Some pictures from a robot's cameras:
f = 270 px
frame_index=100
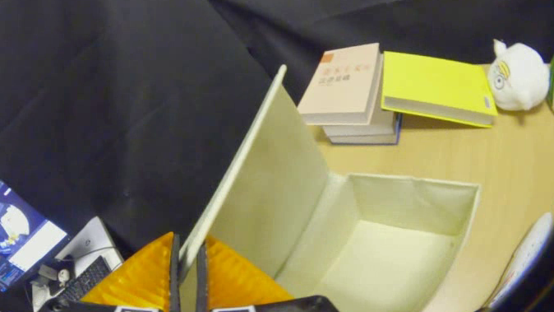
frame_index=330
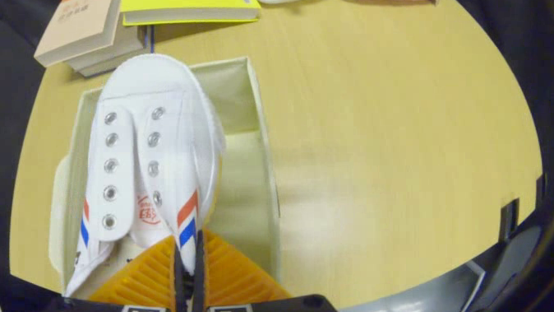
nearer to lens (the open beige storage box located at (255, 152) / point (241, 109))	Point (241, 109).
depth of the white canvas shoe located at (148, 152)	0.131m.
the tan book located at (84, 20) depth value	0.306m.
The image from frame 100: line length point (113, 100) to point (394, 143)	0.758m.
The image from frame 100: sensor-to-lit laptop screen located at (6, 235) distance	0.406m.
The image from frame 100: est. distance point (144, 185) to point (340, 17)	0.869m.
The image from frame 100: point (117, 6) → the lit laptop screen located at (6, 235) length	0.867m.
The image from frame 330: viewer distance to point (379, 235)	0.312m.
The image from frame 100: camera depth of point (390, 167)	0.521m.
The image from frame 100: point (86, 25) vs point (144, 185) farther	Point (144, 185).
